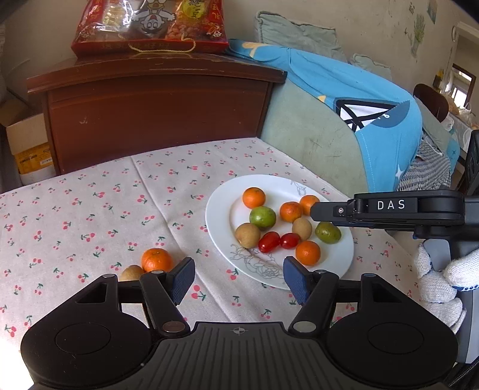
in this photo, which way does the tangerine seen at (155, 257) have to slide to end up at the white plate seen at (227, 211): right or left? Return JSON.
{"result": "right"}

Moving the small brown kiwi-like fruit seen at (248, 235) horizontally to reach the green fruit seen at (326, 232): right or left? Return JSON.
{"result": "right"}

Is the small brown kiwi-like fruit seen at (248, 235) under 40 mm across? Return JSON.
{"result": true}

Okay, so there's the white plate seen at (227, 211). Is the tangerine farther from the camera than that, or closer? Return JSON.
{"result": "closer"}

